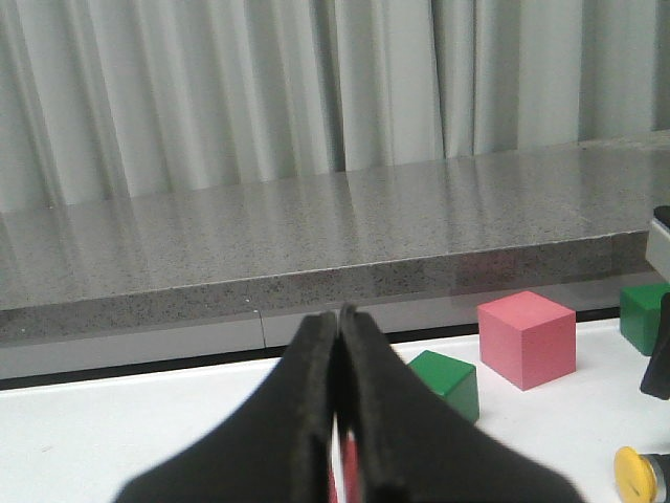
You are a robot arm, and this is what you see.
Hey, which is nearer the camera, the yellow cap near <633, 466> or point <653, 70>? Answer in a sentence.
Of the yellow cap near <633, 466> and point <653, 70>, the shallower in depth is the yellow cap near <633, 466>.
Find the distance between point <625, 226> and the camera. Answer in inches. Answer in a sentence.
Relative to the camera, point <625, 226> sits at a depth of 21.5 in.
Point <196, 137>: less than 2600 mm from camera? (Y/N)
Y
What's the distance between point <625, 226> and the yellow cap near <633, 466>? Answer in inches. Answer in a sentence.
In the real scene, point <625, 226> and the yellow cap near <633, 466> are separated by 12.0 in, point to point.
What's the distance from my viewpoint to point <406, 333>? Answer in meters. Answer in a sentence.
Seen from the camera, point <406, 333> lies at a depth of 0.572 m.
